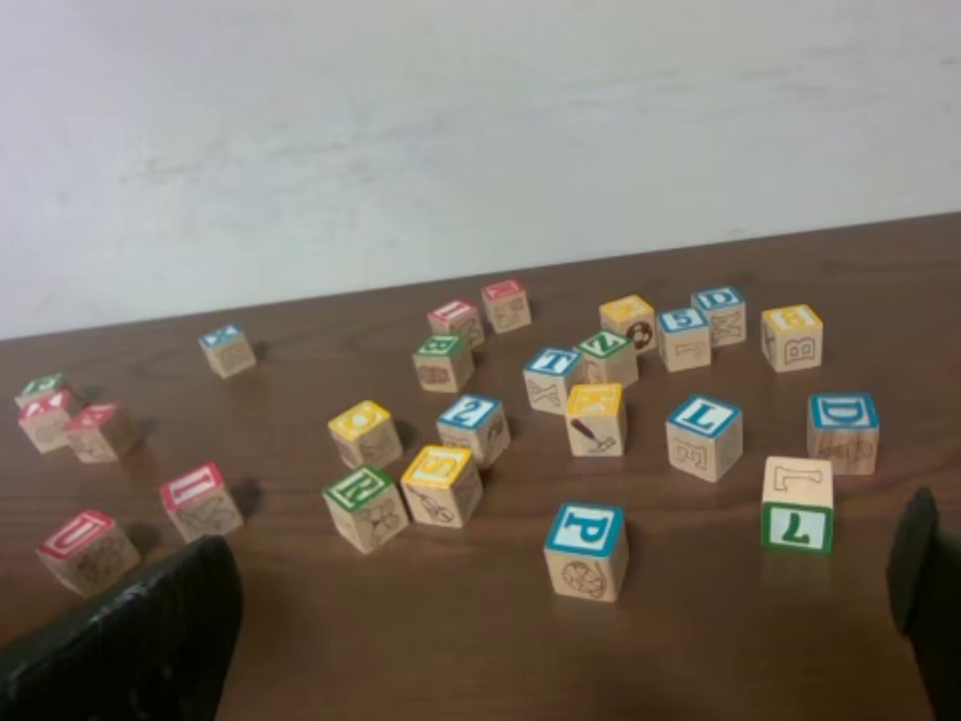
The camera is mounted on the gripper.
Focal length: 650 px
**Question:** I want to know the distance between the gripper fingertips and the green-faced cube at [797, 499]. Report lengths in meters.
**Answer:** 0.219 meters in a straight line.

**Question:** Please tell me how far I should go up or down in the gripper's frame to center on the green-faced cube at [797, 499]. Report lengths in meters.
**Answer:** Move 0.104 meters down.

